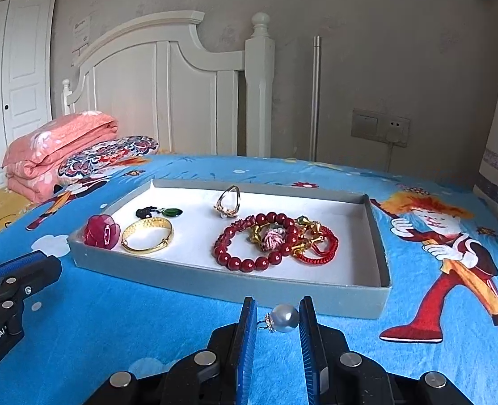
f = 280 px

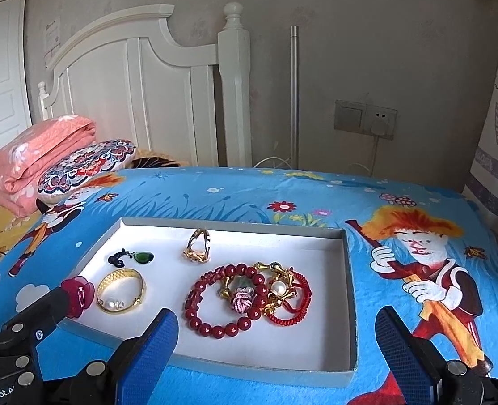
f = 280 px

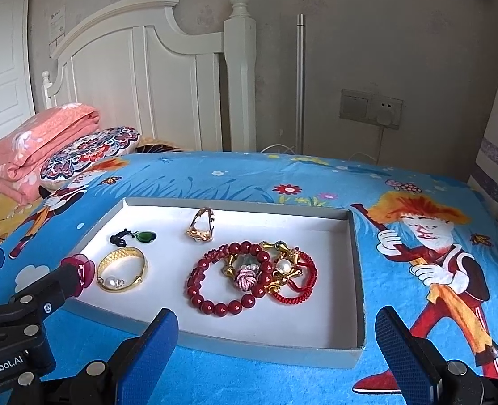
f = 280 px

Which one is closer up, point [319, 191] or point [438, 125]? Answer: point [319, 191]
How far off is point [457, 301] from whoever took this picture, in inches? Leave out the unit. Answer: 7.9
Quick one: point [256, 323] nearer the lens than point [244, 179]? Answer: Yes
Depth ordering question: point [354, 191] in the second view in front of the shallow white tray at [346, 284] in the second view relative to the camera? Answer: No
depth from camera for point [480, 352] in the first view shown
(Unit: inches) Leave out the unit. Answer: 5.0
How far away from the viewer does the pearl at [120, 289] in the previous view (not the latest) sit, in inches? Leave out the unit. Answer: 10.9
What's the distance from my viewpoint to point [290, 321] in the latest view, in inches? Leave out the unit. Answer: 8.2
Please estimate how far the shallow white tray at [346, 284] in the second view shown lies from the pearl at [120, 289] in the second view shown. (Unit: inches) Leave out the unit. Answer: 9.5
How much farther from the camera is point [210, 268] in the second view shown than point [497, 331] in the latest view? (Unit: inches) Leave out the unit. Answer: 5.4
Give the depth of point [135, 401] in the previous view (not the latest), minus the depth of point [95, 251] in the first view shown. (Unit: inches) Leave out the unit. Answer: -6.2
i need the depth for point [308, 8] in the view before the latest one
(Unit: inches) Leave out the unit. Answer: 25.1
